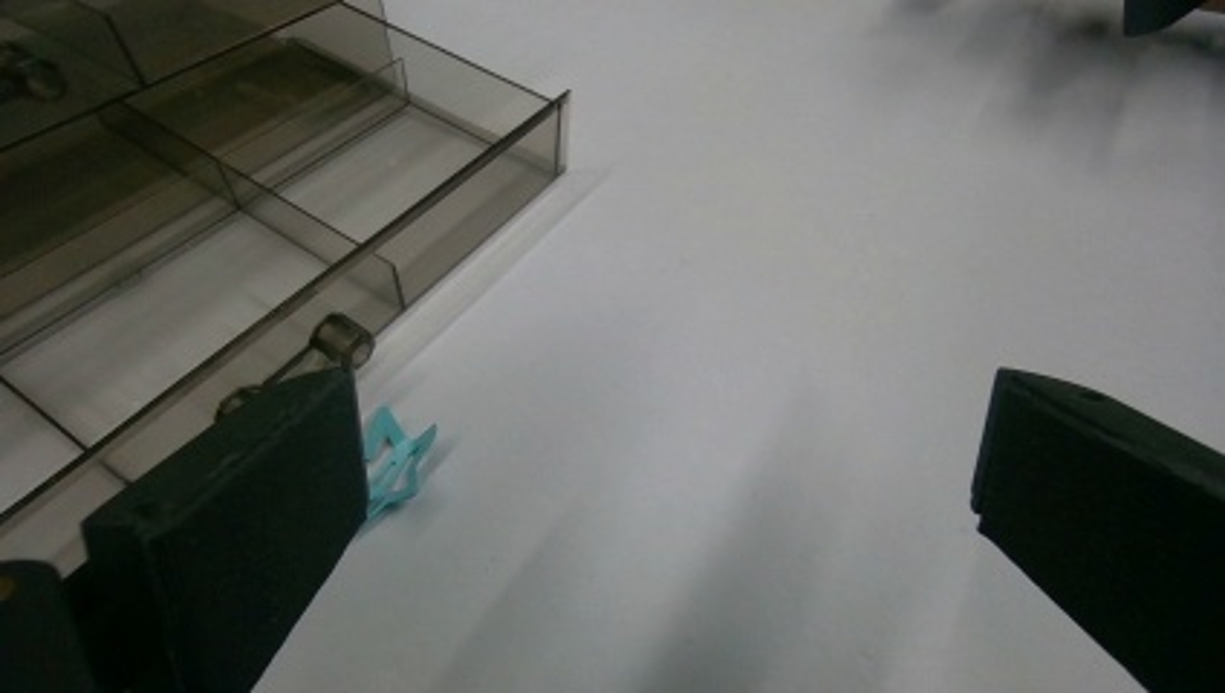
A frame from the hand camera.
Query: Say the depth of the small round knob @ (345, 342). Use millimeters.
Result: 142 millimeters
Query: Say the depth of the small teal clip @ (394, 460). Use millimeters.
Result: 146 millimeters
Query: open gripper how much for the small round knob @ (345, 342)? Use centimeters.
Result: 1.4 centimeters
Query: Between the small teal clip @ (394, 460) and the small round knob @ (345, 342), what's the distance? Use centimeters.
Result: 2.9 centimeters
